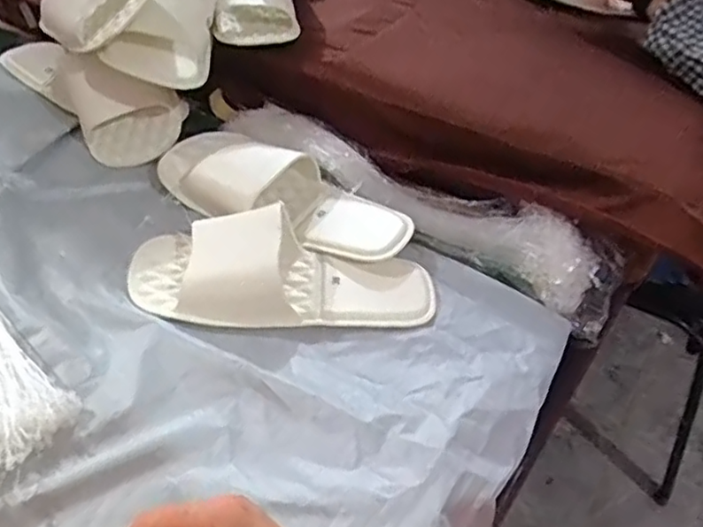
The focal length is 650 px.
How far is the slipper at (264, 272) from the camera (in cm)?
58.4
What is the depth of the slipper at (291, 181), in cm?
66.2
